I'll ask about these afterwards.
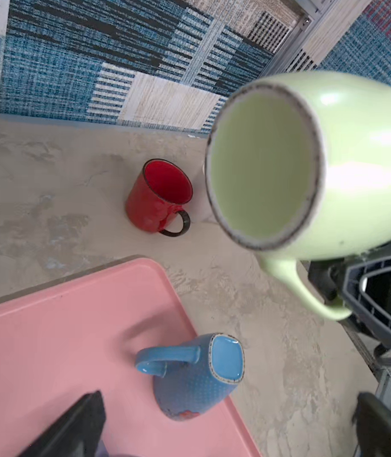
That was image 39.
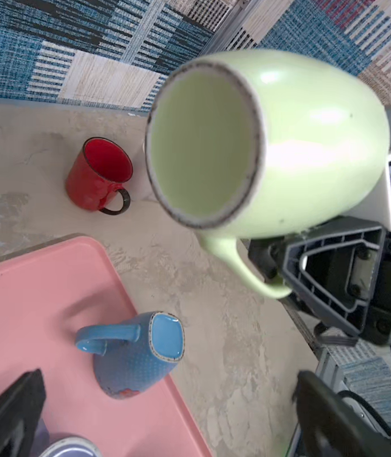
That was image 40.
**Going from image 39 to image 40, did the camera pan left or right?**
right

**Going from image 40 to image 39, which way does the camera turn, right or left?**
left

